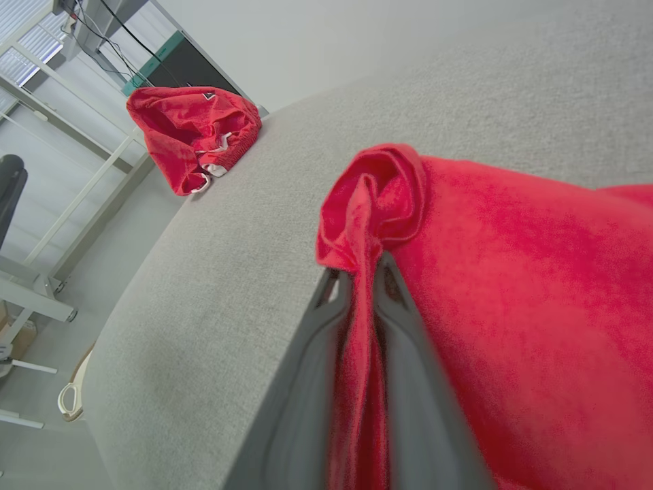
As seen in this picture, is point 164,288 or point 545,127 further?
point 164,288

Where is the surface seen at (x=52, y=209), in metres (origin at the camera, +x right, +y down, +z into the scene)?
(-2.455, -0.322, 3.181)

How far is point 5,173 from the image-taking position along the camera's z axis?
18.4 centimetres

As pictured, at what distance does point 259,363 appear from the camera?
0.215 m

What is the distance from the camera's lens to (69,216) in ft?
10.663

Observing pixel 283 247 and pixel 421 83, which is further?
pixel 421 83

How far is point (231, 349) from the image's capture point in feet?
0.792

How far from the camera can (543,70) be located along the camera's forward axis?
19.4cm

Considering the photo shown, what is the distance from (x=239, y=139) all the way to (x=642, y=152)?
1.429 feet

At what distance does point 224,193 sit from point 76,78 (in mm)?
3311

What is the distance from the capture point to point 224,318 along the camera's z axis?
10.42 inches

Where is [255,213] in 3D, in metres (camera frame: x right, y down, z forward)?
(-0.068, -0.031, 0.329)

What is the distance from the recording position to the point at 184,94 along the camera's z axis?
46.2 cm

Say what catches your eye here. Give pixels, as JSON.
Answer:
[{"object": "pinched red cloth", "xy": [367, 205]}]

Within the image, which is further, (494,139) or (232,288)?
(232,288)

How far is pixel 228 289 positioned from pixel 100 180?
3.720 m

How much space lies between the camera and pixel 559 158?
150 mm

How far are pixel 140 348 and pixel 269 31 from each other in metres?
0.737
